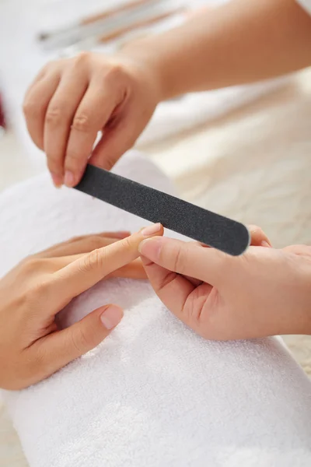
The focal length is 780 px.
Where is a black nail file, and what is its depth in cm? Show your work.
Pixel: (165, 210)
Opposite edges: (83, 176), (248, 244)
Span in the image = √((248 − 83)² + (244 − 176)²) = 178 px
Real span ≈ 11.5 cm
Distance from the camera = focal length × real span / span in the image = 780 × 11.5 / 178 = 50.4 cm
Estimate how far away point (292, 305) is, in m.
0.482
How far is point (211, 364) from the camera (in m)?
0.494
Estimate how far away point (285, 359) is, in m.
0.502
